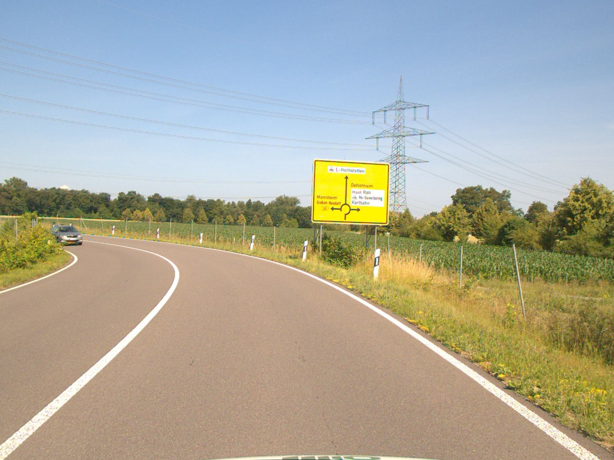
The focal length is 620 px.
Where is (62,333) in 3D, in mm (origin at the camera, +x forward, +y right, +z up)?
(9258, -3664, -1482)

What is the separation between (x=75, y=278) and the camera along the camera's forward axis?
64.6ft

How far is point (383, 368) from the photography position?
6.89 m

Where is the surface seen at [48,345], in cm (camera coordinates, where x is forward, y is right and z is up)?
(826, -346, -147)

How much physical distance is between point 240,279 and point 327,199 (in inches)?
361

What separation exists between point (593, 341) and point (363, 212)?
62.1 feet

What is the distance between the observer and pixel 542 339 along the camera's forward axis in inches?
388

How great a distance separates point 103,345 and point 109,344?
11cm

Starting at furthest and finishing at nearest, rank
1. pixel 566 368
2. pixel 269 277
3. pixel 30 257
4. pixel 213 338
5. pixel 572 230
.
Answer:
pixel 572 230
pixel 30 257
pixel 269 277
pixel 213 338
pixel 566 368

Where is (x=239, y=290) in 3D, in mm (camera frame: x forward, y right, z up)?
(15481, -1696, -1440)

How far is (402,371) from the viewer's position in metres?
6.74

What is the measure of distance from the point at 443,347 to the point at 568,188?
192ft

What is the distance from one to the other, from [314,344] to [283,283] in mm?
9029

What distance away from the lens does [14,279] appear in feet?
59.0

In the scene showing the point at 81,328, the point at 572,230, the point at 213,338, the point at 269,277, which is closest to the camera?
the point at 213,338

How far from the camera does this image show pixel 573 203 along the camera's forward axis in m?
58.8

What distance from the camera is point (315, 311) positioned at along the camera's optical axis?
11.6 metres

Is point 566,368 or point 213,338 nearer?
point 566,368

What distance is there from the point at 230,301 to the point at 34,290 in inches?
232

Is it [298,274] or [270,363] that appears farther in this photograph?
[298,274]

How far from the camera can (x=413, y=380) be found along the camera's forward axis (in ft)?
21.2

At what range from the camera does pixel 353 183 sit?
27.1 m

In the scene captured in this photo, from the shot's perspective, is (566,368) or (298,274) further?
(298,274)
